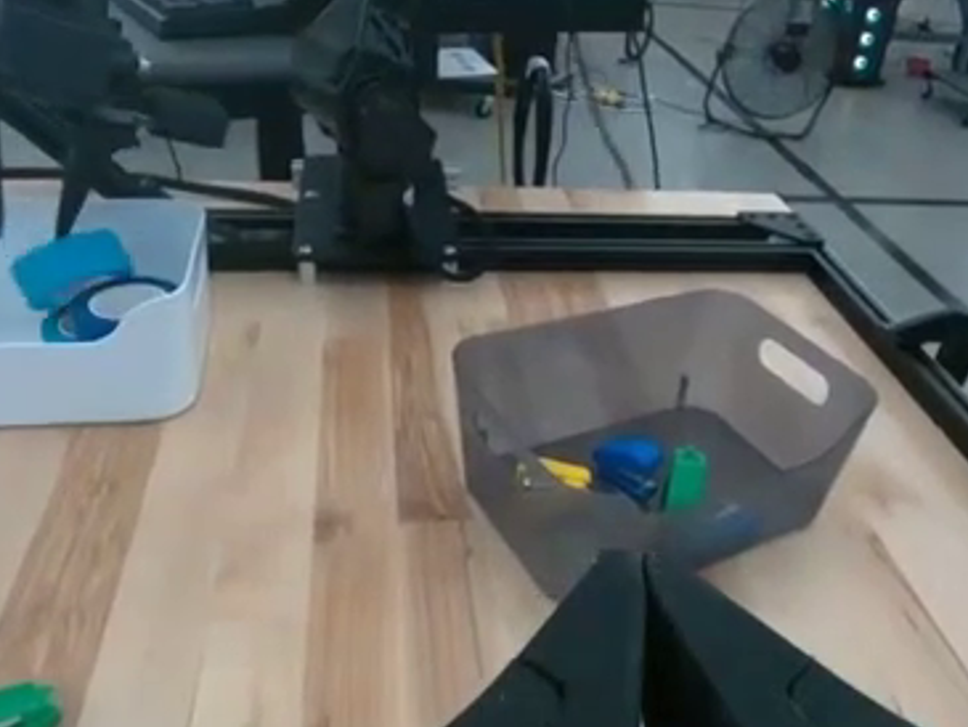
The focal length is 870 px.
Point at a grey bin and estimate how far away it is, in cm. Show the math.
Position in the image: (576, 380)
Edges: (468, 476), (874, 393)
Size in the image = √((874 − 468)² + (476 − 393)²) = 414 px
Actual size ≈ 21.8 cm
Distance from the camera = focal length × actual size / size in the image = 870 × 21.8 / 414 = 45.8 cm
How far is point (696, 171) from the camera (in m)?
3.56
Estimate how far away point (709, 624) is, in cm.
8.1
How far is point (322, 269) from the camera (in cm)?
66.0
